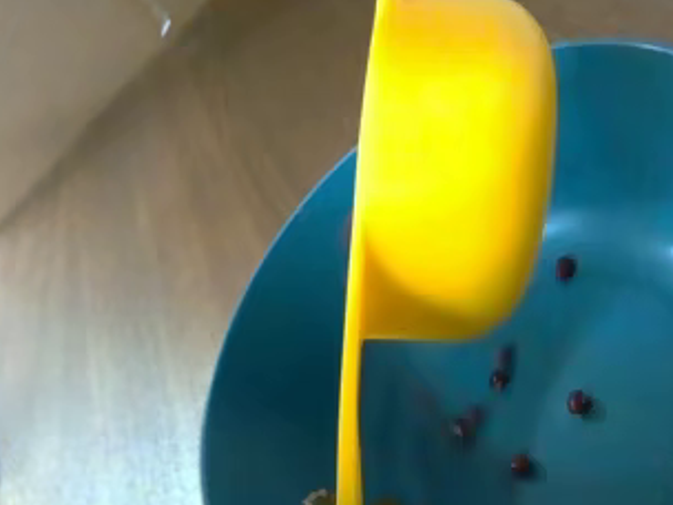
Between the spot at pixel (7, 311) and the spot at pixel (158, 266), the one closer to the camera is the spot at pixel (158, 266).
From the viewpoint of this photo, the spot at pixel (233, 450) is 21.2 centimeters away.
The spot at pixel (317, 315) sits 24.8 centimeters from the camera.
